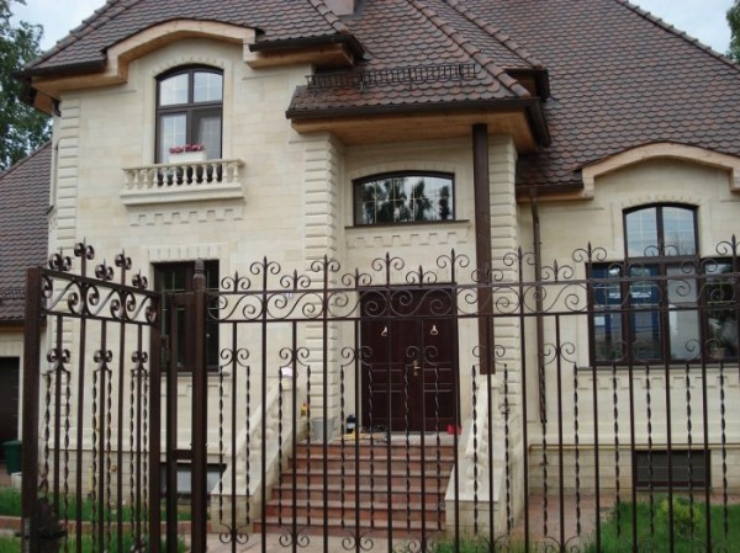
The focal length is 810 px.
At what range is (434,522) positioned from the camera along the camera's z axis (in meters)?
9.48

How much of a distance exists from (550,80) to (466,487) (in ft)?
30.2

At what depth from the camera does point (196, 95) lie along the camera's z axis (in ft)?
44.7

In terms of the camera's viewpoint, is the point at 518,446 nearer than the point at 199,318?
No

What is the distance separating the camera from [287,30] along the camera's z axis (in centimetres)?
1298

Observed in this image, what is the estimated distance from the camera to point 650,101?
14492 millimetres

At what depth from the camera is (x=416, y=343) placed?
13328mm

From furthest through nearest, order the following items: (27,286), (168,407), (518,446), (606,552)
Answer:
(518,446) > (606,552) > (168,407) > (27,286)

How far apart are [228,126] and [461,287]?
835 centimetres

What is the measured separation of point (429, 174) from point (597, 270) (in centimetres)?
327

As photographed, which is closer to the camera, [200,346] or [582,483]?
[200,346]

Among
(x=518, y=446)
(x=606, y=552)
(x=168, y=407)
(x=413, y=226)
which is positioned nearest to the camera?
(x=168, y=407)

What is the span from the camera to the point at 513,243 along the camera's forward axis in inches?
501

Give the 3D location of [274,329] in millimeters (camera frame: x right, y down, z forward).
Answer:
(-1478, 820, 12492)

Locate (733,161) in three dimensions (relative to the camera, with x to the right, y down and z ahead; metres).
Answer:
(5.70, -1.80, 12.69)

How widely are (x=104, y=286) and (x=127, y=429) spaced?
8017 mm

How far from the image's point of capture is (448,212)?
13234 mm

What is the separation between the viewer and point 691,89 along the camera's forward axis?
1452cm

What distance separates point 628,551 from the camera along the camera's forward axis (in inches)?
292

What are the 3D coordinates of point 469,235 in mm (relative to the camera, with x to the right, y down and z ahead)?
(1578, -647, 12844)

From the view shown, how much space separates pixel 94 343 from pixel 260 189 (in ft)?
12.2

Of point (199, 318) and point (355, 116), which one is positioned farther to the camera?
point (355, 116)

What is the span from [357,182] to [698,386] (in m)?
6.33
